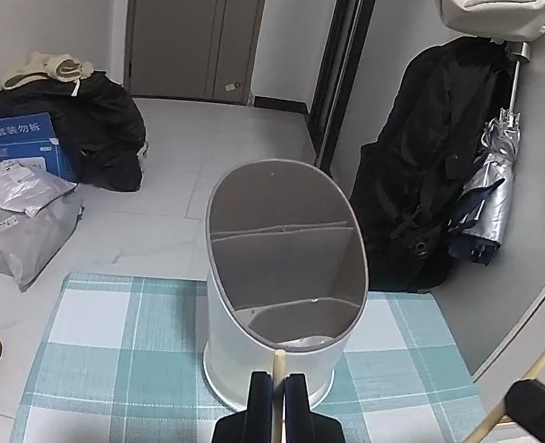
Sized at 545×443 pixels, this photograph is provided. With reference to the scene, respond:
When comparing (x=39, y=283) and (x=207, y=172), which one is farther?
(x=207, y=172)

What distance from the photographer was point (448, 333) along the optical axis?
39.5 cm

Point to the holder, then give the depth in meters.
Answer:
(285,268), 0.264 meters

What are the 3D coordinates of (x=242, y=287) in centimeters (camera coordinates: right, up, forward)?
(-2.0, -4.4, 24.9)

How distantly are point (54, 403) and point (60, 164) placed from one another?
1.080 m

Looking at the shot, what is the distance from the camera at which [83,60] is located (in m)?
1.752

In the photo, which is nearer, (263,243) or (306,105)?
(263,243)

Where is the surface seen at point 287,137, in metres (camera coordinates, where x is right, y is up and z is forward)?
(0.079, 0.467, 2.052)

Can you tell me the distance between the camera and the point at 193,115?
7.113 feet

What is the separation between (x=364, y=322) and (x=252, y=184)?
0.217 metres

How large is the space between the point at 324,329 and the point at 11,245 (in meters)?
0.937

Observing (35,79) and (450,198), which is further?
(35,79)

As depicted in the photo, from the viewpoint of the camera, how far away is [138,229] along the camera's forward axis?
1159 millimetres

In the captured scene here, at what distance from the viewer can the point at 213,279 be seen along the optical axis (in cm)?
22.4

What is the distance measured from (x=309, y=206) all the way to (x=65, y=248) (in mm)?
998

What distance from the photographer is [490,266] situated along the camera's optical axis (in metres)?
0.498

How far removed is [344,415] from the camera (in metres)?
0.290

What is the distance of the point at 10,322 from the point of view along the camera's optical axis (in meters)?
0.759

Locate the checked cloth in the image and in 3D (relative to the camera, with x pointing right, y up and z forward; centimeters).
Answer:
[92, 365], at (-16.2, -12.2, 28.9)
